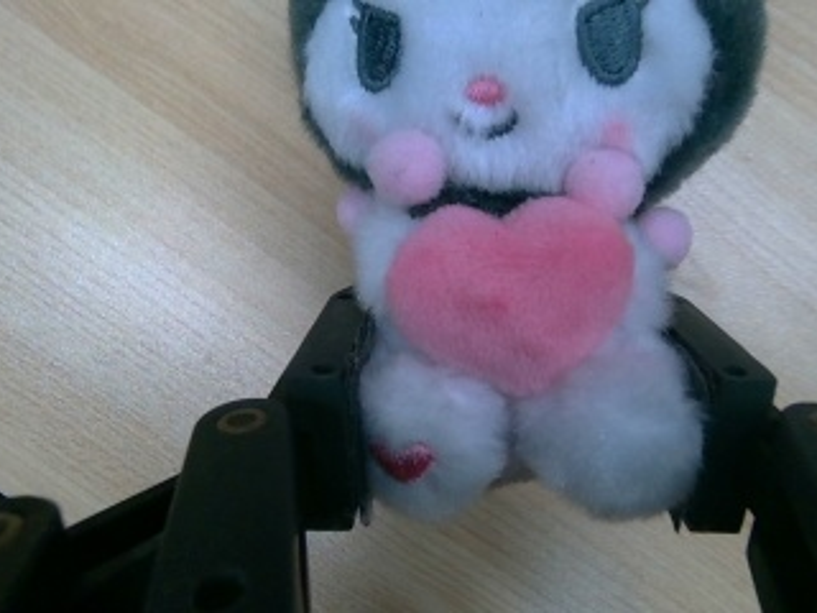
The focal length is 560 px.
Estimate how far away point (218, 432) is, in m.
0.066
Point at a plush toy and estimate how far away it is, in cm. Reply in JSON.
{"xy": [514, 118], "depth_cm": 6.5}
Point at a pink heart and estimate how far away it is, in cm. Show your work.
Location: (509, 287)
Edge pixels: (469, 372), (549, 198)
Size in the image = √((549 − 469)² + (372 − 198)²) = 192 px
True size ≈ 2.2 cm
Depth = focal length × true size / size in the image = 560 × 2.2 / 192 = 6.4 cm
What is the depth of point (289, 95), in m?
0.130
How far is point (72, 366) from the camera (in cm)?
12.7
